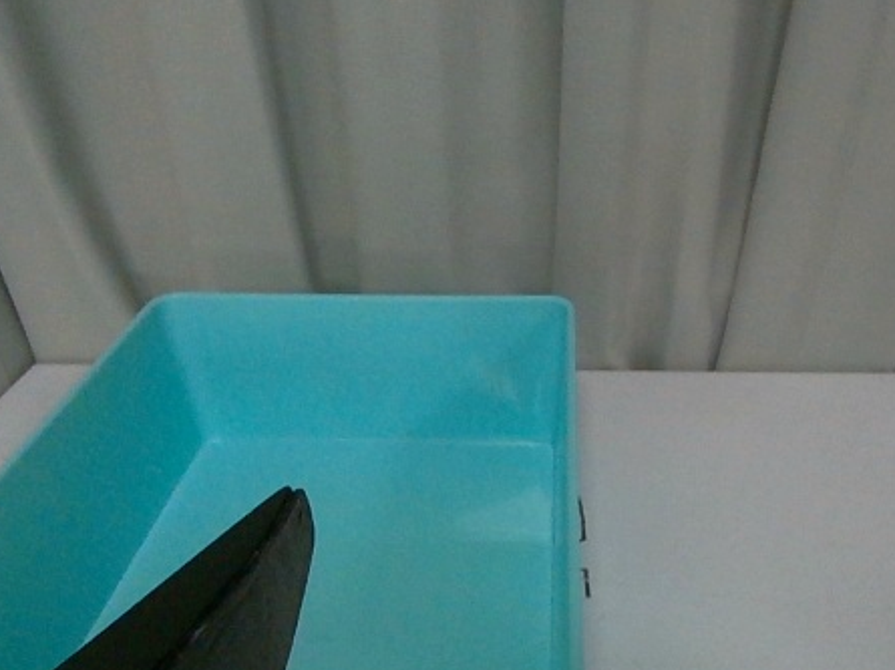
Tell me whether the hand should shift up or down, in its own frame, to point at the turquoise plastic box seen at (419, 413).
down
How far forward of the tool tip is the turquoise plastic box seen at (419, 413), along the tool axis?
0.327 m
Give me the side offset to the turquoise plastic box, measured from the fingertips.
0.090 m left
